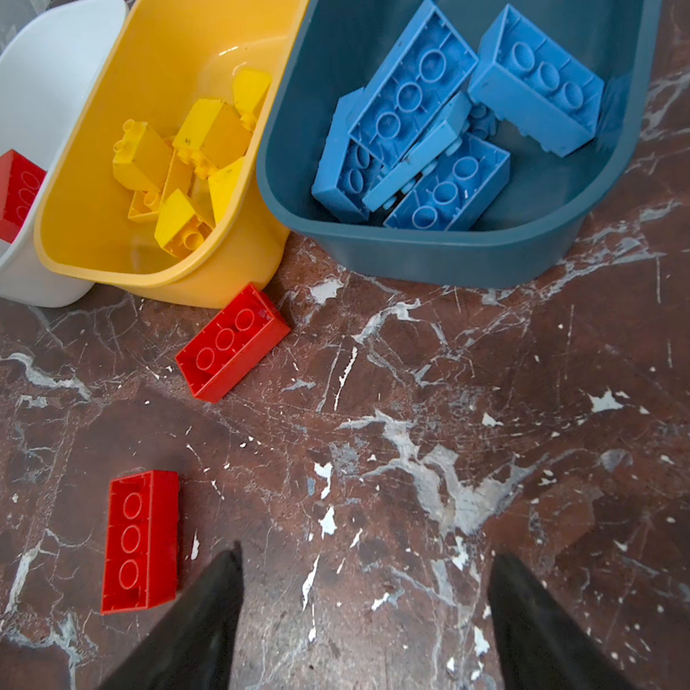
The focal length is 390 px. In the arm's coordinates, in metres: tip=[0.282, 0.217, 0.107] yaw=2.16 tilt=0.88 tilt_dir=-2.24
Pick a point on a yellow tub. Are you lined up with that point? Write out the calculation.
Yellow tub: at (185, 44)
Spot straight below the gripper: (430, 536)
Gap right in the image ≈ -0.171 m
Gap up in the image ≈ 0.344 m
Image right, in the arm's axes = (cos(yaw), sin(yaw)) = (cos(2.16), sin(2.16)) = (-0.556, 0.831)
Image up, in the arm's axes = (-sin(yaw), cos(yaw)) = (-0.831, -0.556)
Move = gap right × image right + gap up × image up = -0.171 × (-0.556, 0.831) + 0.344 × (-0.831, -0.556) = (-0.191, -0.333) m
Goal = tip + move = (0.282, 0.217) + (-0.191, -0.333) = (0.091, -0.116) m
Length of the move = √((-0.191)² + (-0.333)²) = 0.384 m
Lined up (within 0.02 m)? 0.384 ≥ 0.02, so no
